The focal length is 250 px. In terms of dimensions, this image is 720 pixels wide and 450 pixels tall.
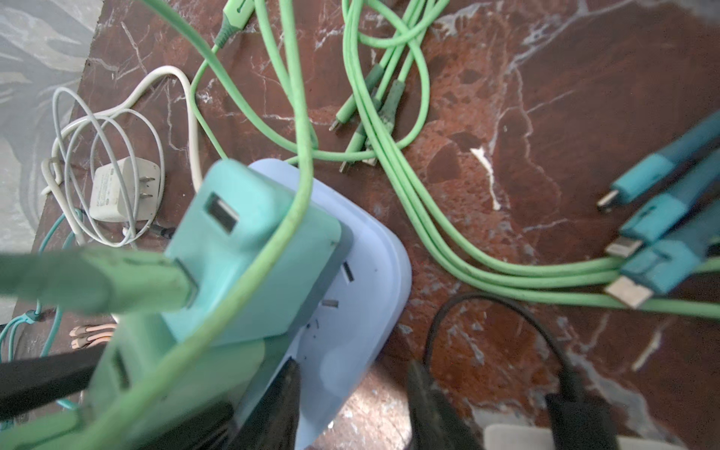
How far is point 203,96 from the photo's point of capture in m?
0.21

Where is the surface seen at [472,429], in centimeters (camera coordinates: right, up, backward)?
(4.8, -7.4, -9.9)

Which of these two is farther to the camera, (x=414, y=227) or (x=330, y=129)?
(x=330, y=129)

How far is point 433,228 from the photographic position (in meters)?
0.11

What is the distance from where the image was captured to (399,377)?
11.4 cm

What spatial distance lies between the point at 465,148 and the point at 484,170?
0.01 meters

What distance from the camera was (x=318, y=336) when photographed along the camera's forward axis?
0.10 metres

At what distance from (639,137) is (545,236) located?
4.2cm

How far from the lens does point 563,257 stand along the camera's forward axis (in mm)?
93

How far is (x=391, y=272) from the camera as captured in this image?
0.09 meters

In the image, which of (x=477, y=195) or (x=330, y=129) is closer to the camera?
(x=477, y=195)

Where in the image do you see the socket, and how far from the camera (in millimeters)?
[351, 311], 93 millimeters

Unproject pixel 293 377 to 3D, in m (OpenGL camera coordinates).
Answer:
(-0.019, -0.047, -0.085)

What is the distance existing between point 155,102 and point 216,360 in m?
0.27

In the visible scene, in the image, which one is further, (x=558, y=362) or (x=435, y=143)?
(x=435, y=143)

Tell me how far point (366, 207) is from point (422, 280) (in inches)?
1.70

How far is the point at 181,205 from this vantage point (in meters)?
0.20

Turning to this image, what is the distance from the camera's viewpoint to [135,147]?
250mm

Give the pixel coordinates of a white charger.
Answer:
[125,190]
